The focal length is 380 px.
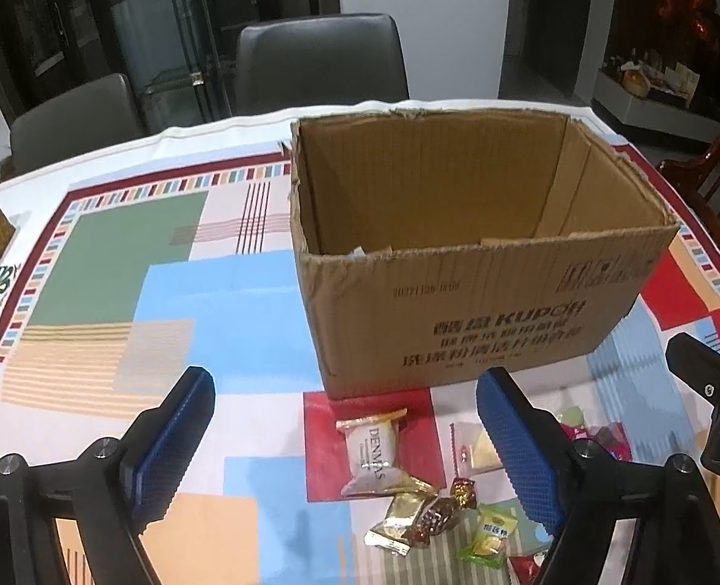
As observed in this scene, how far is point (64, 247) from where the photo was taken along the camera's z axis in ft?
1.30

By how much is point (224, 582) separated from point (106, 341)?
24.6 centimetres

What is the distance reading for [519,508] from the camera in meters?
0.22

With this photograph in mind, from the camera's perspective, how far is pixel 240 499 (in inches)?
9.00

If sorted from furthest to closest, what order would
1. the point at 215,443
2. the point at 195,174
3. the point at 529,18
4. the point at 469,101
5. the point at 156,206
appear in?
the point at 529,18 > the point at 469,101 > the point at 195,174 > the point at 156,206 > the point at 215,443

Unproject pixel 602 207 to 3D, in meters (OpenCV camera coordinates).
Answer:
(0.192, -0.064, 0.248)

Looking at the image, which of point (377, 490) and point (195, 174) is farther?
point (195, 174)

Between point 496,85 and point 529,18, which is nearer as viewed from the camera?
point 496,85

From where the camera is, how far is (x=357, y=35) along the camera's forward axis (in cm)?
68.8

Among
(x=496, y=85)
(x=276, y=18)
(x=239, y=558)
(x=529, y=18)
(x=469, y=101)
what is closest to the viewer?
(x=239, y=558)

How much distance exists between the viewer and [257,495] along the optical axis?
23.1 cm

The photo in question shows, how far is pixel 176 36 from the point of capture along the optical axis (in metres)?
1.06

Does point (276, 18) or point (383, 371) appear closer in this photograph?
point (383, 371)

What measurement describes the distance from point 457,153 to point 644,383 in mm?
264

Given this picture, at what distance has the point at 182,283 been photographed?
1.146ft

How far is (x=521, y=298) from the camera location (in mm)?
193

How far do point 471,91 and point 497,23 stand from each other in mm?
297

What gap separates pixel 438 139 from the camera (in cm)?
26.8

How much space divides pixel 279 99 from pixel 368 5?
1.910 feet

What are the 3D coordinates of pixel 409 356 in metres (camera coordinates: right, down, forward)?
(0.030, 0.039, 0.226)

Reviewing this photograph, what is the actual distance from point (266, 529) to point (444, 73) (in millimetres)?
1408

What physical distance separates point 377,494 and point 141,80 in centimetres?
164.6

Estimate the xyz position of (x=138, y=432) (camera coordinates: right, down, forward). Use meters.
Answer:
(-0.051, 0.034, 0.074)
